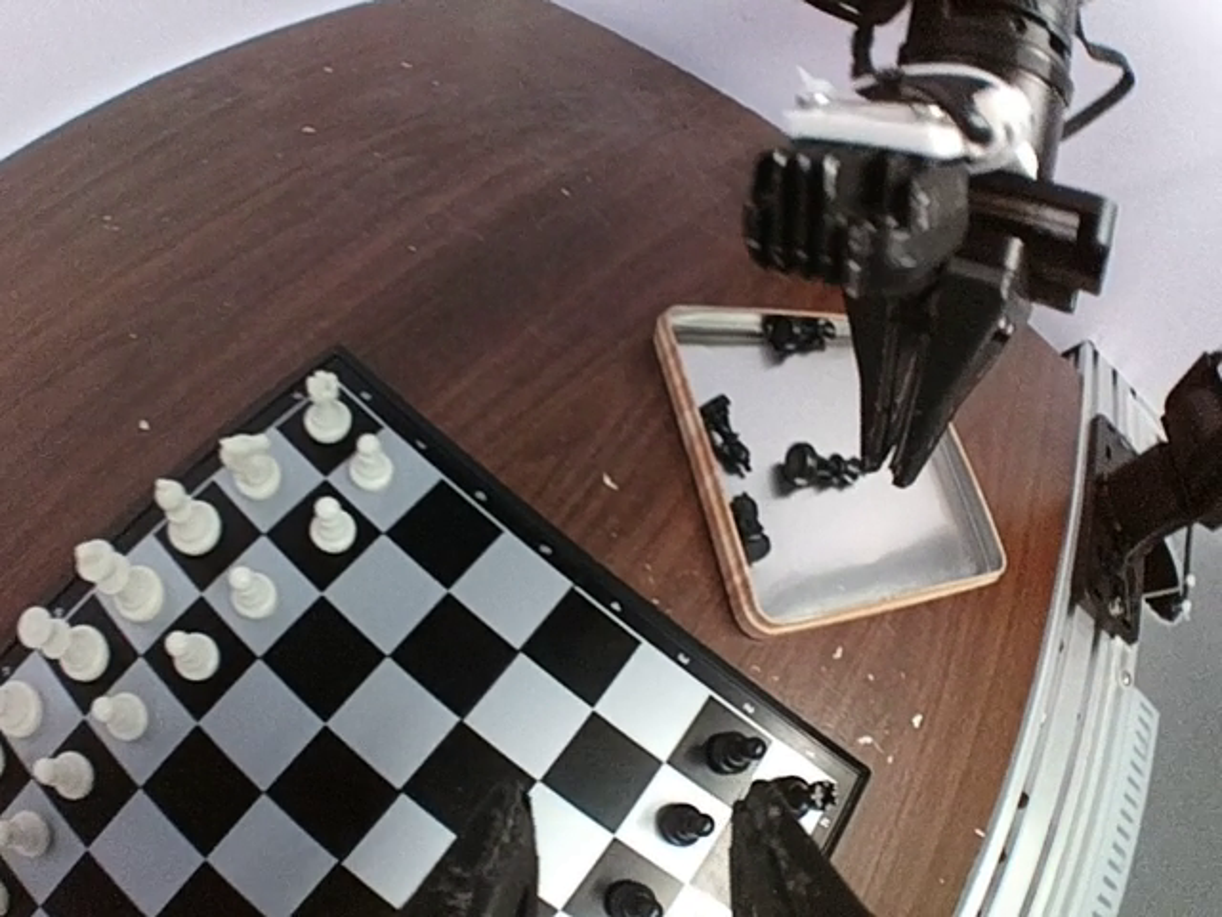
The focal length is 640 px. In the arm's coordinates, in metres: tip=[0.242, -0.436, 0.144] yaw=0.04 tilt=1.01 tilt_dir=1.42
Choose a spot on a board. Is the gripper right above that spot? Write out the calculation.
Board: at (440, 660)
Going straight down, the gripper lands at: (526, 822)
Offset right in the picture ≈ -0.035 m
Offset up in the picture ≈ 0.050 m
Picture right, in the arm's axes = (cos(yaw), sin(yaw)) = (cos(0.04), sin(0.04)) = (0.999, 0.040)
Picture up, in the arm's axes = (-sin(yaw), cos(yaw)) = (-0.040, 0.999)
Move = offset right × picture right + offset up × picture up = -0.035 × (0.999, 0.040) + 0.050 × (-0.040, 0.999) = (-0.037, 0.049) m
New position = tip + move = (0.242, -0.436) + (-0.037, 0.049) = (0.205, -0.387) m
Distance to move = √((-0.037)² + 0.049²) = 0.061 m
Lined up (within 0.02 m)? 0.061 ≥ 0.02, so no
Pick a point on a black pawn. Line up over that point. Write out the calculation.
Black pawn: at (680, 822)
Going straight down, the gripper lands at: (526, 822)
Offset right in the picture ≈ 0.049 m
Offset up in the picture ≈ 0.001 m
Picture right, in the arm's axes = (cos(yaw), sin(yaw)) = (cos(0.04), sin(0.04)) = (0.999, 0.040)
Picture up, in the arm's axes = (-sin(yaw), cos(yaw)) = (-0.040, 0.999)
Move = offset right × picture right + offset up × picture up = 0.049 × (0.999, 0.040) + 0.001 × (-0.040, 0.999) = (0.049, 0.003) m
New position = tip + move = (0.242, -0.436) + (0.049, 0.003) = (0.291, -0.433) m
Distance to move = √(0.049² + 0.003²) = 0.049 m
Already lined up (within 0.02 m)? 0.049 ≥ 0.02, so no
